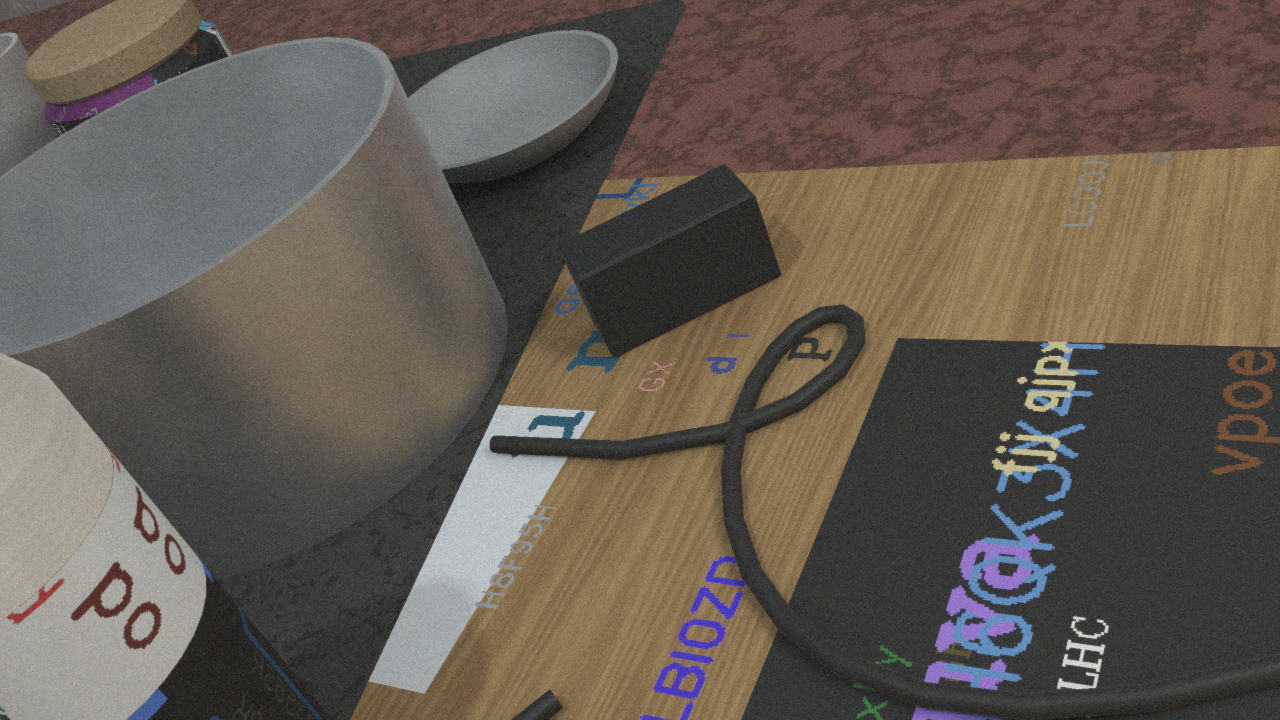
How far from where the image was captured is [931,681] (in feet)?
0.887

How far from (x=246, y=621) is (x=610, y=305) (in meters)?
0.158

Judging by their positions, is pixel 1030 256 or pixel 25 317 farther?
pixel 25 317

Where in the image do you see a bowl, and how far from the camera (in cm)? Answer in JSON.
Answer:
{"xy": [515, 103], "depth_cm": 56.1}

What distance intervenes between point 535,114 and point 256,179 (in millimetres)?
128

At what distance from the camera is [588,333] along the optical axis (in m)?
0.414

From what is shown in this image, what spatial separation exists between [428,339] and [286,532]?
0.071 meters

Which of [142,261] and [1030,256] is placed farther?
[142,261]

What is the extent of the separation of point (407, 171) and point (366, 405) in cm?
7.1

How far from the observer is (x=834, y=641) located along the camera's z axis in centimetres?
28.7

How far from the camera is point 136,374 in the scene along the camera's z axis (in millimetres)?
330

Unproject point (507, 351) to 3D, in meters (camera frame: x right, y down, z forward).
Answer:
(-0.045, -0.003, 0.421)

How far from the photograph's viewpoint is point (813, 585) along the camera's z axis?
0.989ft

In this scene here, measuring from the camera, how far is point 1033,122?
1.809m

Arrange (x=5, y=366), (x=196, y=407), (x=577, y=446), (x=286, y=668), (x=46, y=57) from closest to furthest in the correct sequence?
(x=5, y=366) < (x=286, y=668) < (x=196, y=407) < (x=577, y=446) < (x=46, y=57)

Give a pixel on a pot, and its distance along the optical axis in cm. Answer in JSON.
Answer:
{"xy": [273, 330], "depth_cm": 33.9}

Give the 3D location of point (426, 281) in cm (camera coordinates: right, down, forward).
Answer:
(-6.5, -2.4, 37.8)

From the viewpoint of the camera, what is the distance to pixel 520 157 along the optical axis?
1.603 feet

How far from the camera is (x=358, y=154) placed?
34.9 centimetres
